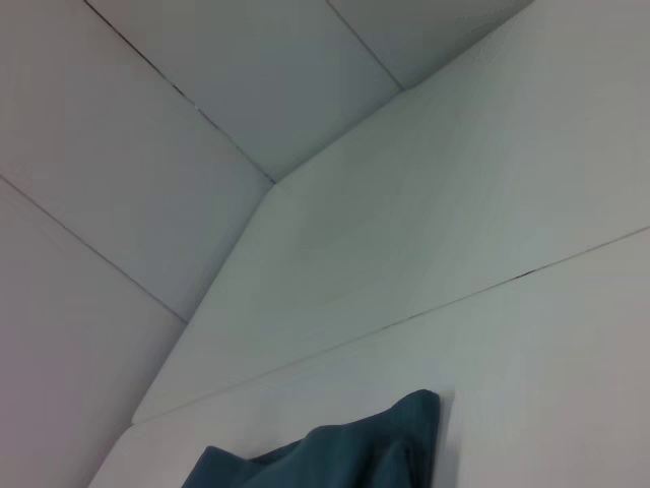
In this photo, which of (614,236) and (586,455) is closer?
(586,455)

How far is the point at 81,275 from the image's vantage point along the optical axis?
0.998 metres

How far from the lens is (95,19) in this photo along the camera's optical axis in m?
1.110

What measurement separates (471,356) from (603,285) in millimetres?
104

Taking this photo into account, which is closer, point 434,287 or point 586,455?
point 586,455

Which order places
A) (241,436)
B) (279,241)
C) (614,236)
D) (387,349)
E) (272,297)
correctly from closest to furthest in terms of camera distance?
(614,236)
(387,349)
(241,436)
(272,297)
(279,241)

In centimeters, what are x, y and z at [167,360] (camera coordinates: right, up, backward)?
(-27.8, -19.2, -105.2)

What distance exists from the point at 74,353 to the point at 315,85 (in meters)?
0.599

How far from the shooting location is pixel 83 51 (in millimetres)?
1087

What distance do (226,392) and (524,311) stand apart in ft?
1.408

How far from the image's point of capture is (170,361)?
1040mm

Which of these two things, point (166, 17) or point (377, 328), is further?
point (166, 17)

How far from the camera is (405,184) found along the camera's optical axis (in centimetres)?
78.3

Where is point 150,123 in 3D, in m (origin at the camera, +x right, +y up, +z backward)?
(-0.334, 0.231, -1.152)

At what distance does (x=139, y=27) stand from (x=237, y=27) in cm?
19.0

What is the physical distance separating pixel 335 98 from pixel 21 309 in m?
0.618

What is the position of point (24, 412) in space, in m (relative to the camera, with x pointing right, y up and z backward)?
(-0.433, -0.234, -0.881)

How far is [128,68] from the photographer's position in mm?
1141

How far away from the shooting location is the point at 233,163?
126.3cm

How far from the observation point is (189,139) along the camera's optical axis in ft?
3.943

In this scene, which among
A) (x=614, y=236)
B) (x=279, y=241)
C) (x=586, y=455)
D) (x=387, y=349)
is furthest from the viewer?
(x=279, y=241)

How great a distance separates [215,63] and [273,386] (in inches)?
26.93

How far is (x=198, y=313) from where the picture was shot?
1112mm
